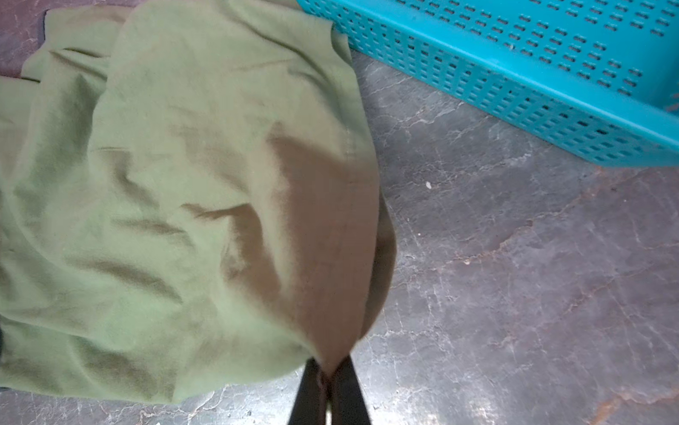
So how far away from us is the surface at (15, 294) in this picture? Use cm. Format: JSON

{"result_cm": 27.4}

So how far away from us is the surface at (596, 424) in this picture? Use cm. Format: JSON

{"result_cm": 21.0}

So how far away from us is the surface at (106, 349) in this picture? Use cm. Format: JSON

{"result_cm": 25.2}

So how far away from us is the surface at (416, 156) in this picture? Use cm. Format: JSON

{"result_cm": 25.3}

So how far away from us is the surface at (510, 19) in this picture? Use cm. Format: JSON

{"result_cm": 25.6}

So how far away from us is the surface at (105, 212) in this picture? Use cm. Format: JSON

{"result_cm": 26.0}

